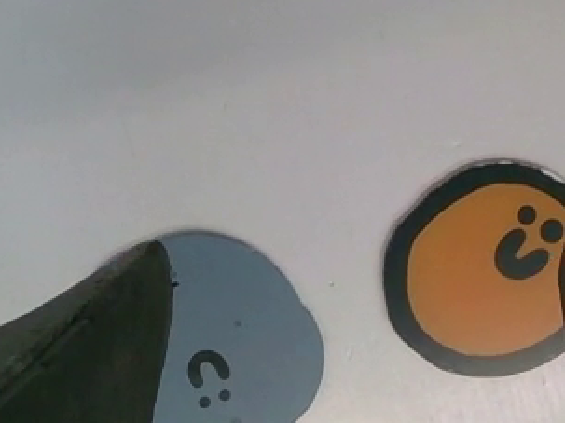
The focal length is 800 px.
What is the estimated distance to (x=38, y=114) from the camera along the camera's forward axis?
11.47 inches

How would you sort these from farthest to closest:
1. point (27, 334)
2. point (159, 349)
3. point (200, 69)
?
1. point (200, 69)
2. point (159, 349)
3. point (27, 334)

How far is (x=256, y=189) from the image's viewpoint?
298 mm

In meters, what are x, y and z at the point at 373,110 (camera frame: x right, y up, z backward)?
(0.035, 0.038, -0.298)

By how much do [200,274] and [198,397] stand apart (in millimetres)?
45

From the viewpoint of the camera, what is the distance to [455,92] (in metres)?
0.30

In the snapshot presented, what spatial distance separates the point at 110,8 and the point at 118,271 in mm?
182

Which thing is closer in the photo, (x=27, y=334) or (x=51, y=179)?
(x=27, y=334)

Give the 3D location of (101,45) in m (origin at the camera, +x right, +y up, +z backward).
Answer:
(-0.063, 0.059, -0.291)

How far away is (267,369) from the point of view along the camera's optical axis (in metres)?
0.30

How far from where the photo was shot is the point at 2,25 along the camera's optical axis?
28.8cm

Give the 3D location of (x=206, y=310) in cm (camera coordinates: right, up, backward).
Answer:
(-2.7, -3.6, -29.9)

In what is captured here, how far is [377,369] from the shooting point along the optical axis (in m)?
0.31

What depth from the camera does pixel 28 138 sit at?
0.958 ft

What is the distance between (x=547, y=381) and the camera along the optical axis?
0.31 m

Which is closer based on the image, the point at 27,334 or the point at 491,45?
the point at 27,334

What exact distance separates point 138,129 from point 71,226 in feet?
0.14

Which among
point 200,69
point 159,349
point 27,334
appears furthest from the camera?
point 200,69

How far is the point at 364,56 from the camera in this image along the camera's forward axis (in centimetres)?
29.6

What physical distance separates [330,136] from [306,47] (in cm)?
3.4

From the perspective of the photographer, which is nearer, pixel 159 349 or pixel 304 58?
pixel 159 349

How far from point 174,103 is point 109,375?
18.7cm

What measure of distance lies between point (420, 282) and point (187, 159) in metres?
0.10
